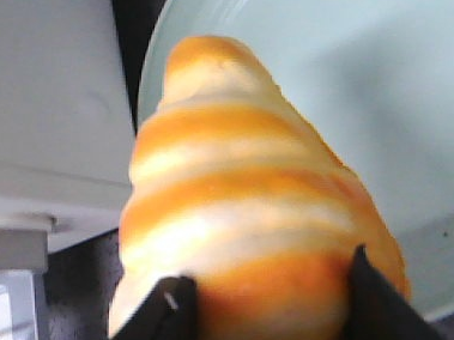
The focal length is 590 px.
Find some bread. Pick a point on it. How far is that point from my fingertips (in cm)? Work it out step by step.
Where the fingertips would meet: pixel (273, 319), depth ≈ 11.7 cm
Bread: pixel (244, 206), depth ≈ 12.1 cm
Forward = object depth - fingertip depth = 12.1 - 11.7 = 0.4 cm
Right of the fingertips ≈ -0.6 cm
Down from the fingertips ≈ -2.2 cm
Total distance = sqrt(forward^2 + right^2 + down^2) = sqrt(0.4^2 + (-0.6)^2 + (-2.2)^2) = 2.3 cm
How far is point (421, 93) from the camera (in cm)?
23.4
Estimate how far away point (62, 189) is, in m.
0.23
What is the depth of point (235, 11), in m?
0.28
